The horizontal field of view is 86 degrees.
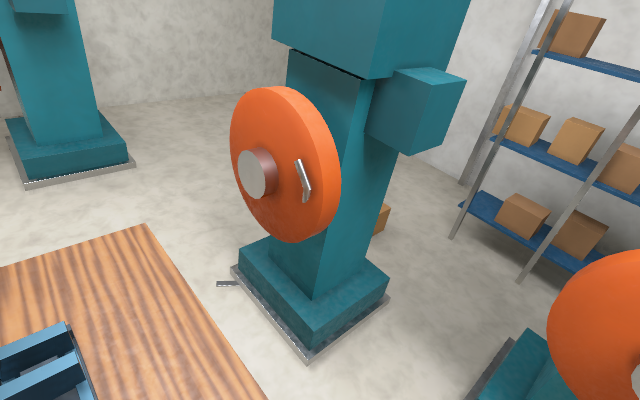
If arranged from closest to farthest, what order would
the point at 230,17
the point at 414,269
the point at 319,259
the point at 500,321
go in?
1. the point at 319,259
2. the point at 500,321
3. the point at 414,269
4. the point at 230,17

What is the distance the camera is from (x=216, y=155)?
4388 millimetres

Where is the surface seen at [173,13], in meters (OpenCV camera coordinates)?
(-2.138, -2.722, 4.993)

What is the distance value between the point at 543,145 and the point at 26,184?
4.847 meters

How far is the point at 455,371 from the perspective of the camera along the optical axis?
2442 millimetres

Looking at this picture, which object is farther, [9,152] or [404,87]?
[9,152]

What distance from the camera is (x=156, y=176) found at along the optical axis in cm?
380.1

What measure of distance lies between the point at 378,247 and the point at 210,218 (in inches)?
66.50

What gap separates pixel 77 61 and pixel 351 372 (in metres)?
3.637

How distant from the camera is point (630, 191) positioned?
253.4 cm

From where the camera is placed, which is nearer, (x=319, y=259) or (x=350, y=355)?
(x=319, y=259)

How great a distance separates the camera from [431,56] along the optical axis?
165.1cm

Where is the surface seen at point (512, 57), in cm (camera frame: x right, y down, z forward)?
(224.5, -166.2, 399.0)

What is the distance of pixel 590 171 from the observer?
280.4 centimetres

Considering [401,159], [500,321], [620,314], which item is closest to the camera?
[620,314]

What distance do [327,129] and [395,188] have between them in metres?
2.982

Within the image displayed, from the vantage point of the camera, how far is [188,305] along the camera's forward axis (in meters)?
1.536

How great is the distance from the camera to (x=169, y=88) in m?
5.508

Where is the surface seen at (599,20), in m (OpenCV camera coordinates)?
(2.065, -1.326, 2.528)

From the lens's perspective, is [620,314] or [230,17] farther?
[230,17]

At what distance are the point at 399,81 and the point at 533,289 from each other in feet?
9.240

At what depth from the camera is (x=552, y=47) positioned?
2.771 m

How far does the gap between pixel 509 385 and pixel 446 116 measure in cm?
169.4
